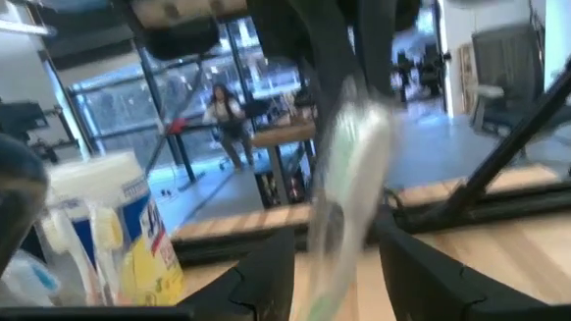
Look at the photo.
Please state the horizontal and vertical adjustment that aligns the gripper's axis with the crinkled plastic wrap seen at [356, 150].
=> right: 0.3 cm, then up: 3.2 cm
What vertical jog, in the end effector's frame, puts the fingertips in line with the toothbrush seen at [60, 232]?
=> down: 6.7 cm
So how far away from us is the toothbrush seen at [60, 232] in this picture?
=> ~24.5 cm
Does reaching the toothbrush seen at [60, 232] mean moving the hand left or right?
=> left
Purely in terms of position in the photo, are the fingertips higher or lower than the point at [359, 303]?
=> higher
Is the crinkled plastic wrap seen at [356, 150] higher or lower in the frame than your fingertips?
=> higher
